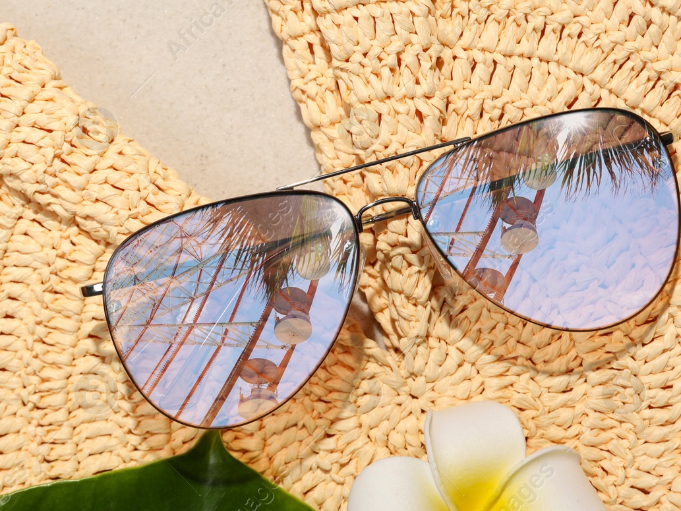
**5 inches wide hole, the sunglasses right lens near (559, 217) pass or not**
yep

**Which would measure longer end to end, the sunglasses nose bridge near (387, 215) or the sunglasses near (306, 260)?**
sunglasses

**how long the metal sunglasses frame near (381, 217) in real life
Use inches. No need to be exact. Number only.**
5

**the depth at the sunglasses left lens near (231, 304)? Use inches. No need to be exact. Number only.**
8

